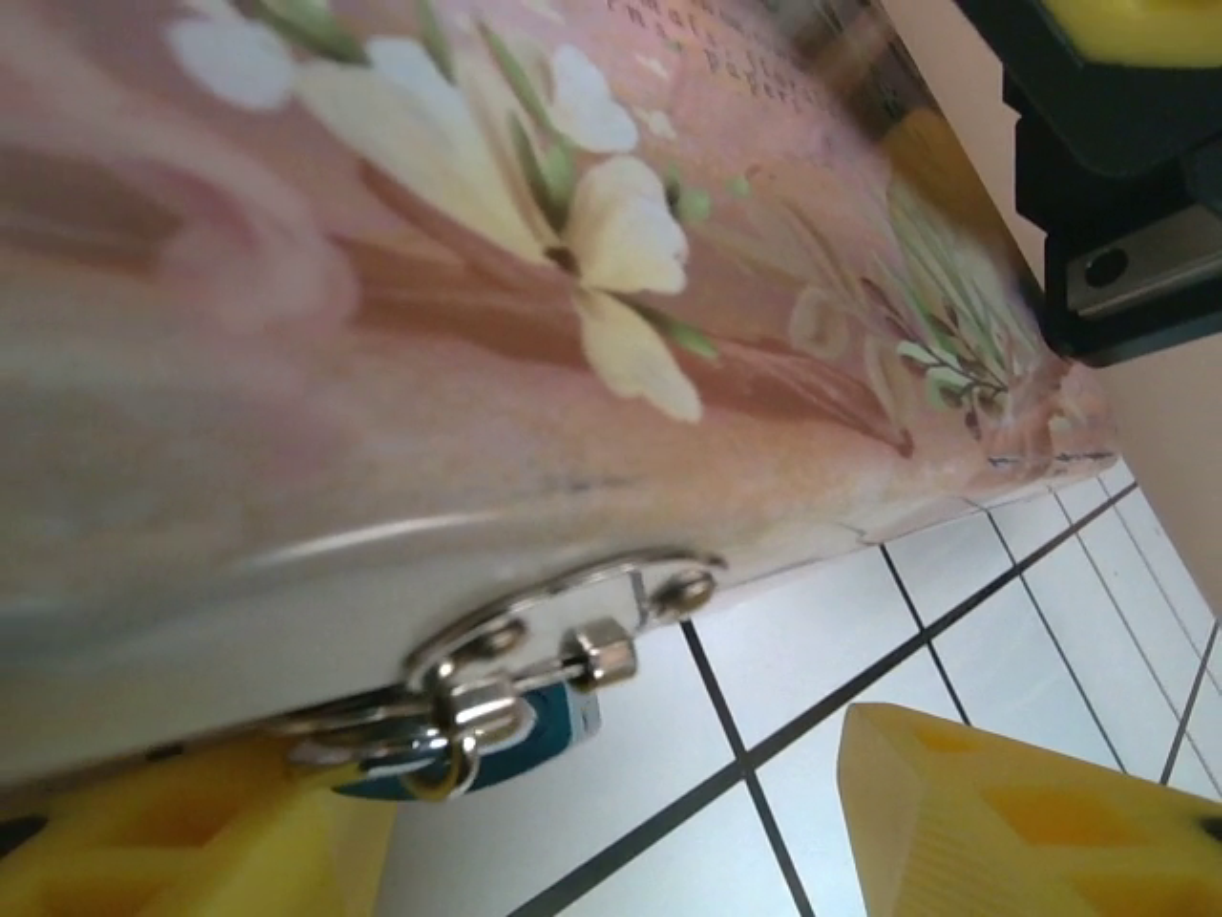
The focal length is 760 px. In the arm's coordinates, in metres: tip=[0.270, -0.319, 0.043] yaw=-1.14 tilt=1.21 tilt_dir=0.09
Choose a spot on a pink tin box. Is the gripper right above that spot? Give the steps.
Pink tin box: at (480, 287)
Spot straight below the gripper: (469, 786)
Gap right in the image ≈ -0.050 m
Gap up in the image ≈ 0.006 m
Image right, in the arm's axes = (cos(yaw), sin(yaw)) = (cos(-1.14), sin(-1.14)) = (0.418, -0.909)
Image up, in the arm's axes = (-sin(yaw), cos(yaw)) = (0.909, 0.418)
Move = gap right × image right + gap up × image up = -0.050 × (0.418, -0.909) + 0.006 × (0.909, 0.418) = (-0.015, 0.048) m
Target = tip + move = (0.270, -0.319) + (-0.015, 0.048) = (0.255, -0.271) m
Length of the move = √((-0.015)² + 0.048²) = 0.050 m
Lined up (within 0.02 m)? 0.050 ≥ 0.02, so no
